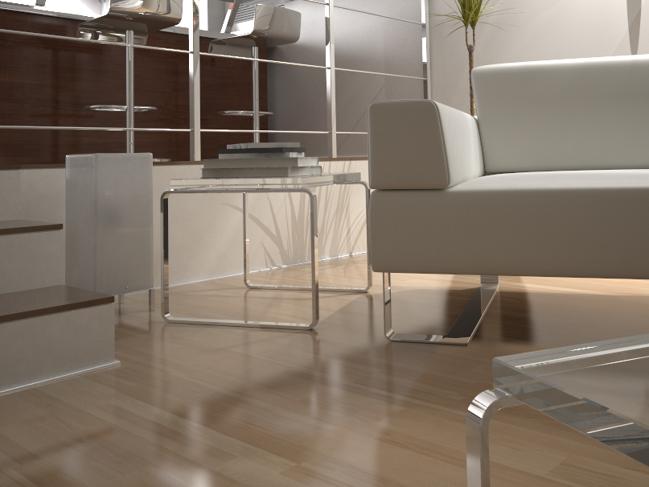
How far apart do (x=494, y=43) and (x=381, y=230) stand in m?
2.18

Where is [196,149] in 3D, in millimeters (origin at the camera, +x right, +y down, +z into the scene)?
(-488, -357, 2687)

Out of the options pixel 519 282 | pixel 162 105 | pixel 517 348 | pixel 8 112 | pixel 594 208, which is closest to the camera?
pixel 594 208

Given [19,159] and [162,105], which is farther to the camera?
[162,105]

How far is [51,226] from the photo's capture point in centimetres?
179

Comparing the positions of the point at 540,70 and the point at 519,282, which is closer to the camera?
the point at 540,70

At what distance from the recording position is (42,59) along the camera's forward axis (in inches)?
137

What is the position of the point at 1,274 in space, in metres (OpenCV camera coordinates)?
(-0.75, 0.07, 1.72)

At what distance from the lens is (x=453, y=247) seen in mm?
1556

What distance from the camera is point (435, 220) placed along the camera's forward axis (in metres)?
1.56

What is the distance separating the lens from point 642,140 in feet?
6.40

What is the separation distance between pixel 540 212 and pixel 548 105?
69 cm

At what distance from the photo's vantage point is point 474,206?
5.02ft

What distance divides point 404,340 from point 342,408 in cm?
47

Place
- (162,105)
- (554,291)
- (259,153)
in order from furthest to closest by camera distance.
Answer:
(162,105) → (554,291) → (259,153)

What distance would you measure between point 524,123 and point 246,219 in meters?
1.03

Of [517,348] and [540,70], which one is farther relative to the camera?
[540,70]

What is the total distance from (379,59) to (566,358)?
3.46 m

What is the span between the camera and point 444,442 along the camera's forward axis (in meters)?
1.17

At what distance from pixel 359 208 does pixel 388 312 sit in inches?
62.1

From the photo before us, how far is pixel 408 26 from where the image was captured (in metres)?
3.78

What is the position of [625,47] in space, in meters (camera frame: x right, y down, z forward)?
(1.33, -0.85, 2.97)

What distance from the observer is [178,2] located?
3.32 metres
